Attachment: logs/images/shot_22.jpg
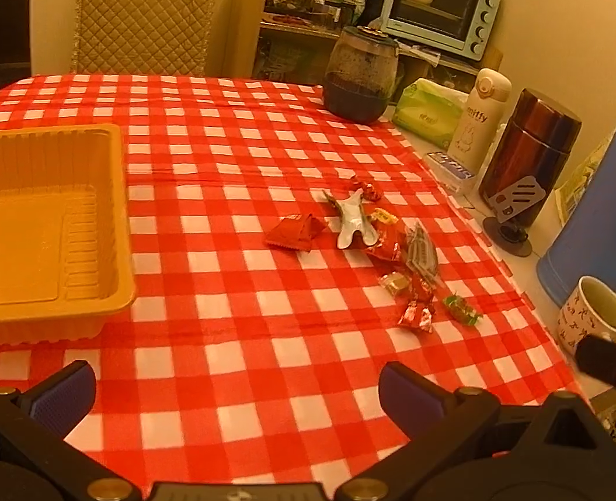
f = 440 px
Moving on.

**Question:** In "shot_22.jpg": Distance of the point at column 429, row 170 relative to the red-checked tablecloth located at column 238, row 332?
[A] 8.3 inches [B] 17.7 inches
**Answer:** [B] 17.7 inches

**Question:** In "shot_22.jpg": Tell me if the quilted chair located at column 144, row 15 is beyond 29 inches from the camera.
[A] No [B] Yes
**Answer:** [B] Yes

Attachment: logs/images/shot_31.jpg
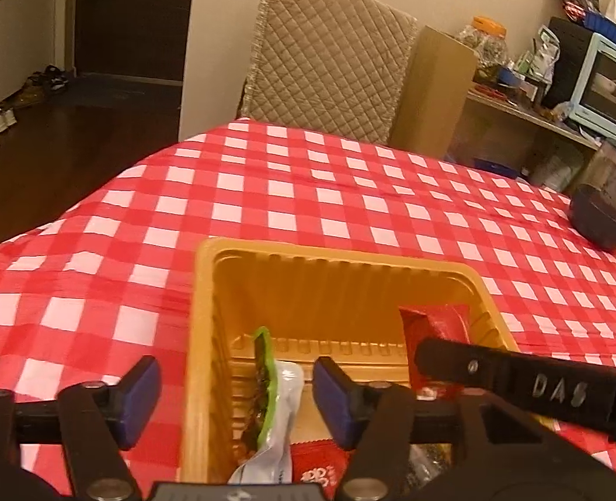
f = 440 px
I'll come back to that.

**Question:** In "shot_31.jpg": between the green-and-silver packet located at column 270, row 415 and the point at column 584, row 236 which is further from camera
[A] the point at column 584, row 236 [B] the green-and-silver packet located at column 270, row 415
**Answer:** [A] the point at column 584, row 236

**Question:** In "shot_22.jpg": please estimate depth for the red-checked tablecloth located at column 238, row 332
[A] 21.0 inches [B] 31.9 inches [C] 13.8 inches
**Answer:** [C] 13.8 inches

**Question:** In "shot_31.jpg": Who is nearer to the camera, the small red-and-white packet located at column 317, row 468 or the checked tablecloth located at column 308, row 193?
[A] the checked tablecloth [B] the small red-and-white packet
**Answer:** [B] the small red-and-white packet

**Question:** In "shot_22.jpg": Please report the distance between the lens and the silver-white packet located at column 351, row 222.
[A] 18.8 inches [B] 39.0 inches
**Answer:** [A] 18.8 inches

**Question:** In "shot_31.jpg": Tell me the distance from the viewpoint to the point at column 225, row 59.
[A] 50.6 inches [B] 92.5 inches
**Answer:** [A] 50.6 inches

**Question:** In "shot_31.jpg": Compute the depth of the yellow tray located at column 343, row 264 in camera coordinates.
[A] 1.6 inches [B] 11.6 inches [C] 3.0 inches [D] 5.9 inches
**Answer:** [B] 11.6 inches

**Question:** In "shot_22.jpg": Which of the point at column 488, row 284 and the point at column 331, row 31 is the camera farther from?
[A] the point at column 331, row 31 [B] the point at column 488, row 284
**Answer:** [A] the point at column 331, row 31

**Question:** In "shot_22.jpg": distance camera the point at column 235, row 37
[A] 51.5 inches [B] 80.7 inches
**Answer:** [A] 51.5 inches

